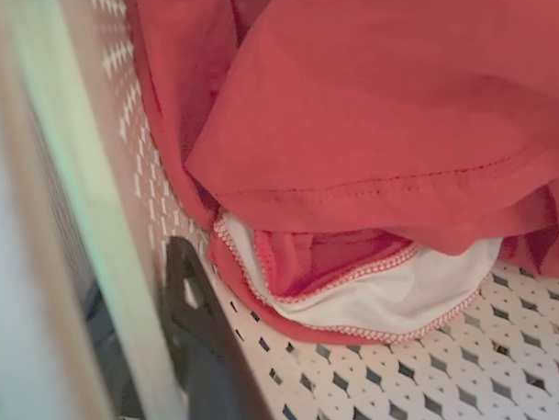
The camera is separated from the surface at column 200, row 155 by 0.13 metres.
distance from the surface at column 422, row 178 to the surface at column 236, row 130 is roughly 0.06 metres
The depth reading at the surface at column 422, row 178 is 0.15 metres.
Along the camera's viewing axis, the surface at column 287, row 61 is 0.12 metres out.
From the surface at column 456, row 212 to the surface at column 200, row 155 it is 0.08 metres.
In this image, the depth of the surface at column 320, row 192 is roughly 0.15 metres.
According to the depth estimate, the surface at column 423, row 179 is 0.15 metres from the camera.
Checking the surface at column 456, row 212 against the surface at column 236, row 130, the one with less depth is the surface at column 236, row 130.
